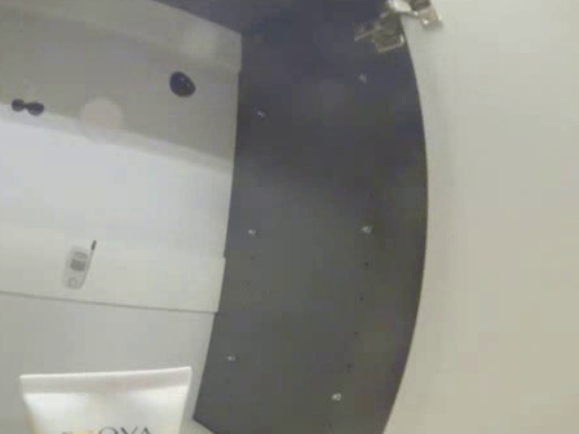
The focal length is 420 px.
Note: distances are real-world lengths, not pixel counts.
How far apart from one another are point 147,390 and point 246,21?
635mm

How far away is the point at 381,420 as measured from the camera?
12.07 inches

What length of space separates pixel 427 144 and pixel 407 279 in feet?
0.417

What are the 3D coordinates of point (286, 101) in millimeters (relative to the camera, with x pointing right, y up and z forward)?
(5, 161, 507)

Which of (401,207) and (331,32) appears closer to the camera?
(401,207)

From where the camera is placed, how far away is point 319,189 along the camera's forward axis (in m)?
0.438

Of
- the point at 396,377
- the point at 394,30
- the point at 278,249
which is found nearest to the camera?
the point at 396,377

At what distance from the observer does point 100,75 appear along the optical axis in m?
0.444

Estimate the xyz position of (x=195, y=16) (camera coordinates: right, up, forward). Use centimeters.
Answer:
(-11.1, 35.6, 57.1)

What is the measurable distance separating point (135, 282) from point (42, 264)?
0.367 ft

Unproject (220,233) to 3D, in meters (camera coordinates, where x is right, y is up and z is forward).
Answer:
(-0.090, -0.024, 0.533)

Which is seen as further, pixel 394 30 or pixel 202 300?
pixel 202 300

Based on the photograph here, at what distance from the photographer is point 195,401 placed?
48.8cm

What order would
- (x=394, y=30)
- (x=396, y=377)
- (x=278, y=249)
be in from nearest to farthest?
1. (x=396, y=377)
2. (x=394, y=30)
3. (x=278, y=249)

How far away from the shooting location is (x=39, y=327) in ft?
1.157

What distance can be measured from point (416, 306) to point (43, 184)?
38.8 cm

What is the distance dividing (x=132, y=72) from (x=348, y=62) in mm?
271

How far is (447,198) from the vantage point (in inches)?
12.74

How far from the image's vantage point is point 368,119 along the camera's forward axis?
0.402 m

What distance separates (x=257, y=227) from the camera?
0.500 meters

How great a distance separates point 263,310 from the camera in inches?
17.94

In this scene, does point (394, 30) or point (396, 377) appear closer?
point (396, 377)

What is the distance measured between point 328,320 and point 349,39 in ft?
1.103
